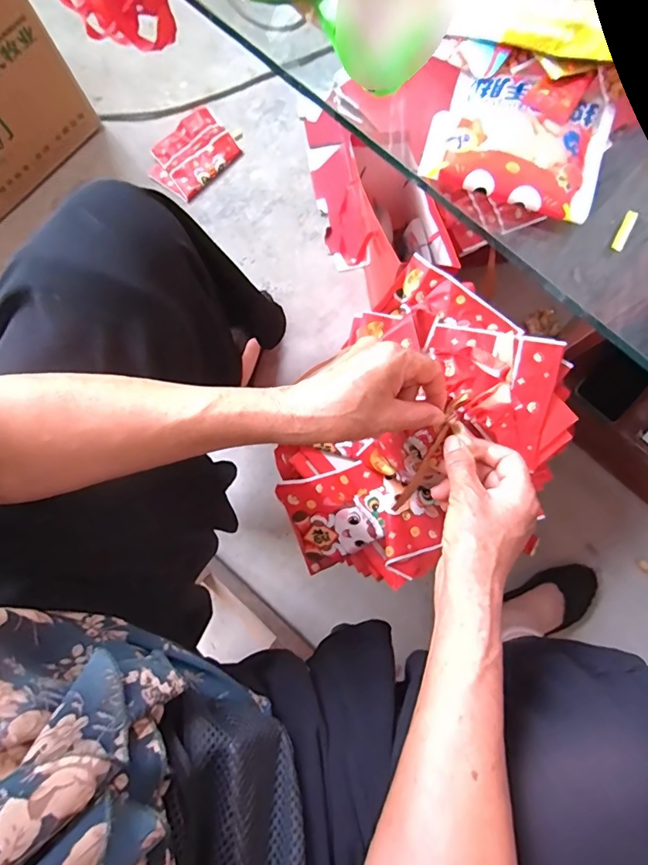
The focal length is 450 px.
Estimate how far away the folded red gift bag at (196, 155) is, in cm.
86.7
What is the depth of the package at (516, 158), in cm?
32.6
